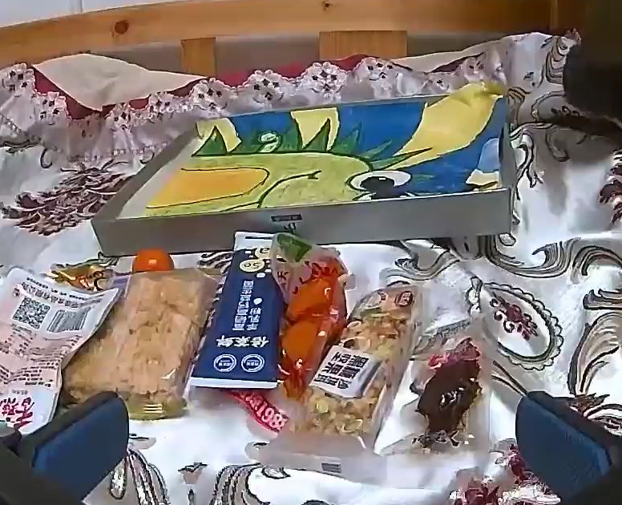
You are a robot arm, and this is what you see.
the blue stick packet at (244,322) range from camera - 34.2 centimetres
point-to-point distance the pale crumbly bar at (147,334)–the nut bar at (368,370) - 14.0 centimetres
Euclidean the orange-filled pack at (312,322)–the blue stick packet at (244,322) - 4.2 centimetres
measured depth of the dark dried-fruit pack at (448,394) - 28.6 centimetres
